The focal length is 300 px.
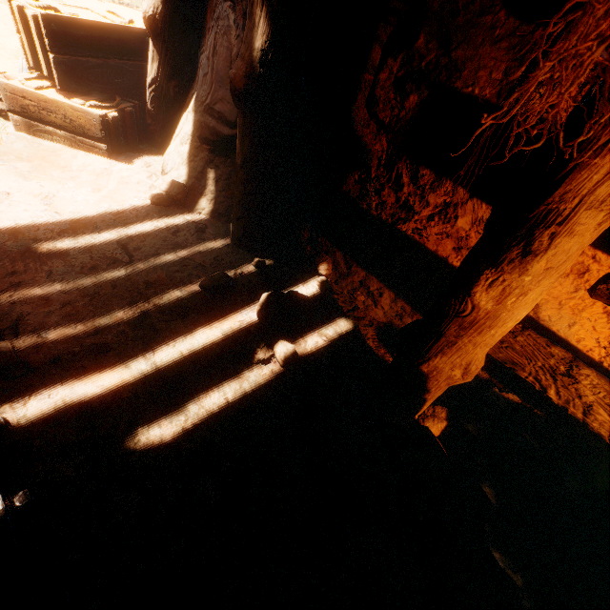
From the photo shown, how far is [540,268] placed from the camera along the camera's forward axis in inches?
45.2

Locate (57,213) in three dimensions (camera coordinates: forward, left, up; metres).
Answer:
(2.58, 2.10, 0.77)

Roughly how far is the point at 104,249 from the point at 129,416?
1.47 m

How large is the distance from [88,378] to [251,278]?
1363mm

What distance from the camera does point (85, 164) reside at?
124 inches

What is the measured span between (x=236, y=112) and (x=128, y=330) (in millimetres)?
2060

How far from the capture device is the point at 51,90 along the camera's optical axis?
3.16 metres

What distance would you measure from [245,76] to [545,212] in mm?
1909

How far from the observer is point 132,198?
116 inches

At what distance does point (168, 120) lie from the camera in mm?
3525

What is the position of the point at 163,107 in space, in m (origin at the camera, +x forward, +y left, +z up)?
(3.39, 1.57, 2.20)

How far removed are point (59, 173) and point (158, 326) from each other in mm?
2121

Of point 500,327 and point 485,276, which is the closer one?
point 485,276

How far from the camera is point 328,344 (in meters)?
2.39

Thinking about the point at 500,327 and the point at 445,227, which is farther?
the point at 445,227

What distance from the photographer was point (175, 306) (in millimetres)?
2260

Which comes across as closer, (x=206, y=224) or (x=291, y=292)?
(x=291, y=292)

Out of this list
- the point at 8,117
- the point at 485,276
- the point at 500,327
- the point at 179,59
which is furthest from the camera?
the point at 8,117

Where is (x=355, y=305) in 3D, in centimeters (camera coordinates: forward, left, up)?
(281, -46, 0)

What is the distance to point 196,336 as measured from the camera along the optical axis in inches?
84.0

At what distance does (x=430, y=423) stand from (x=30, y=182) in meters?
3.91

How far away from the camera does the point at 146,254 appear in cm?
253

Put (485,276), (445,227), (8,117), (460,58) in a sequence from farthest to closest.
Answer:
(8,117), (445,227), (460,58), (485,276)
